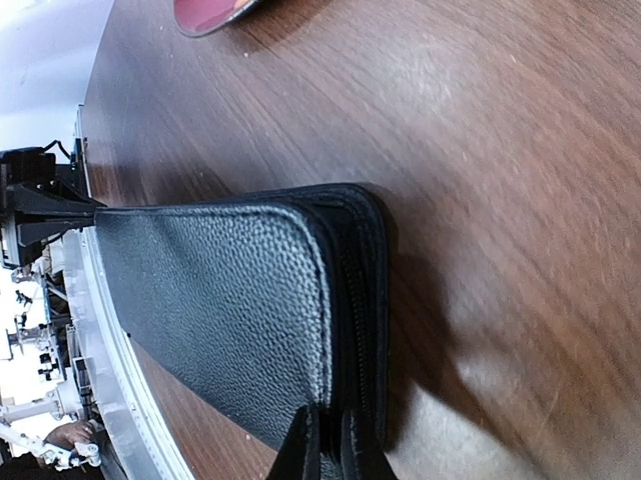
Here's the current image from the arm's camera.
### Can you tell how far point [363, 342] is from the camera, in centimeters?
9.2

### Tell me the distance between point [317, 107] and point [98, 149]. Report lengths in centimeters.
37.7

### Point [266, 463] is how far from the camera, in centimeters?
16.3

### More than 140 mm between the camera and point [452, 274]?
No.

